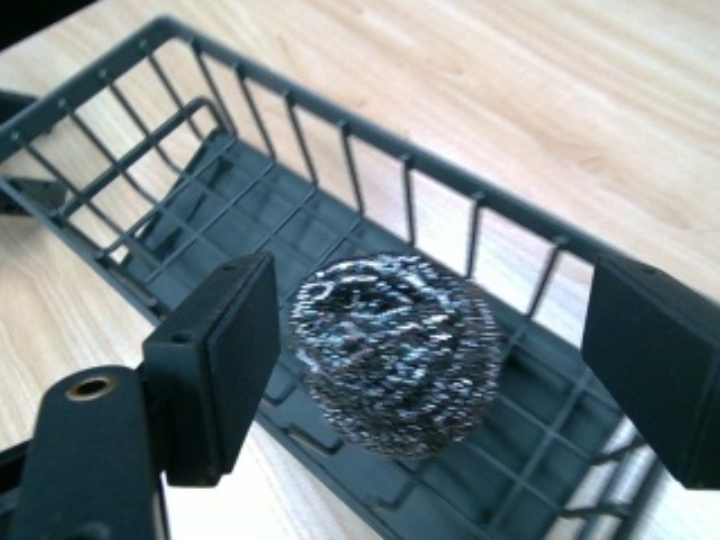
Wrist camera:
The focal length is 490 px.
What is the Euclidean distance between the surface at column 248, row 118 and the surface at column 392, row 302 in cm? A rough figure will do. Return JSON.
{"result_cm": 23}
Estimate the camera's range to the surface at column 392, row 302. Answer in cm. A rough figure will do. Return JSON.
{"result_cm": 13}
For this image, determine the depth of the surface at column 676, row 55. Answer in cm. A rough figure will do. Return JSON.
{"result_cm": 29}
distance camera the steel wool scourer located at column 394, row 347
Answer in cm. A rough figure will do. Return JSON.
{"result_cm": 12}
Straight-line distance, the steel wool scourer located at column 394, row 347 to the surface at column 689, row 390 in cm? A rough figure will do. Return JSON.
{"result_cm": 7}
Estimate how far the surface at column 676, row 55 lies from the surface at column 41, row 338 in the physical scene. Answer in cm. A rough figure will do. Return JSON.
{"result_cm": 40}
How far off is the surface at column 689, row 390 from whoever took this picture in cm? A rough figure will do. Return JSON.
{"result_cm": 7}
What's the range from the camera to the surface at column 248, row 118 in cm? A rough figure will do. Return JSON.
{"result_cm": 32}
